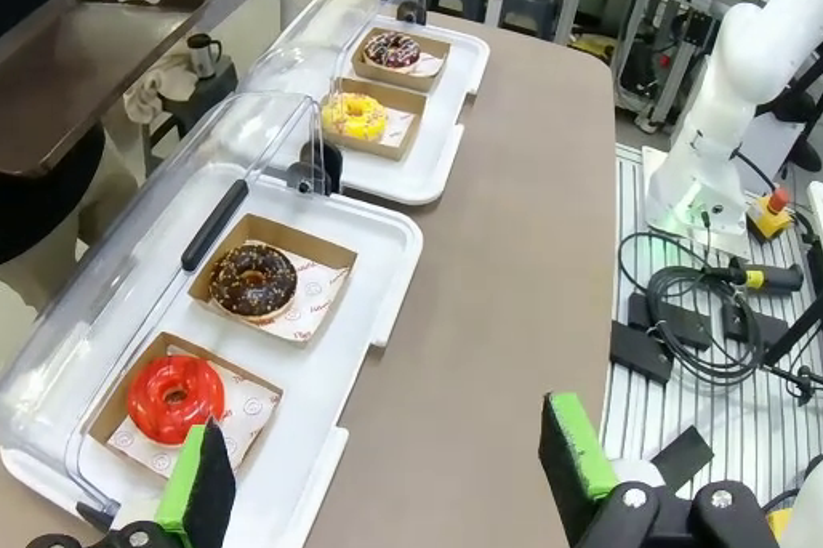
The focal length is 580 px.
Would the test x < width / 2 evaluate to true for the red-glazed donut at [178, 393]?
[A] no
[B] yes

[B] yes

If someone viewed this photo upside down, would the red-glazed donut at [178, 393] look higher than the chocolate donut at [253, 286] to them?
[A] no
[B] yes

[B] yes

